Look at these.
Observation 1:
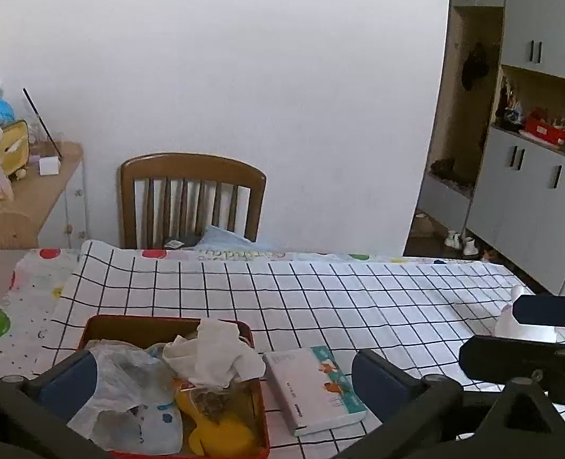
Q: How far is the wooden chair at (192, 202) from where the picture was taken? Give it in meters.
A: About 1.28 m.
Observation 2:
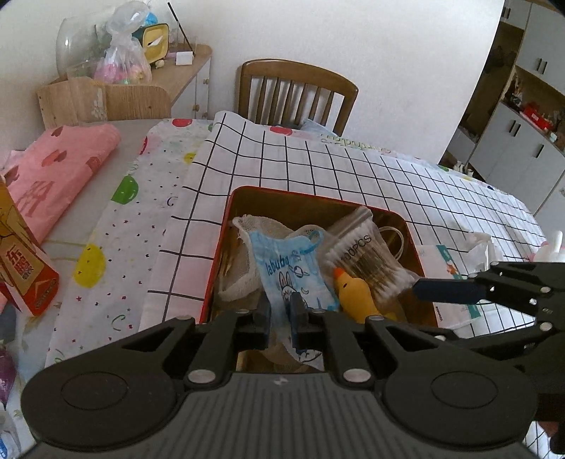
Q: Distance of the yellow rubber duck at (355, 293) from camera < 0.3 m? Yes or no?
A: yes
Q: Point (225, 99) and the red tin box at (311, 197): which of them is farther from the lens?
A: Point (225, 99) is farther.
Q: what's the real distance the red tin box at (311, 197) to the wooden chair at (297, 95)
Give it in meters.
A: Approximately 0.90 m.
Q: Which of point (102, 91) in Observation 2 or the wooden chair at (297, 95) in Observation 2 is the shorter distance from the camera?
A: Point (102, 91) in Observation 2 is in front.
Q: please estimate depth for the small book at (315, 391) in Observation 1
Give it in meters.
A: Its depth is about 0.41 m.
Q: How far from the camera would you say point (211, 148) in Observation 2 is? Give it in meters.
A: Approximately 0.36 m.
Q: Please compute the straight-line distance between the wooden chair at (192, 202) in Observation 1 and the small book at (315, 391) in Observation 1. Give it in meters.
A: Around 0.97 m, point to point.
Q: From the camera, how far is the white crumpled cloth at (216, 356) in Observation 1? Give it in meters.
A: Around 0.33 m.
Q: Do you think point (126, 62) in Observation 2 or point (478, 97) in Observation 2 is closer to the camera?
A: Point (126, 62) in Observation 2 is nearer.
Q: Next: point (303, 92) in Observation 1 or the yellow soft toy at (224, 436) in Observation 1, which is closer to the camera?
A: Pretty sure it's the yellow soft toy at (224, 436) in Observation 1.
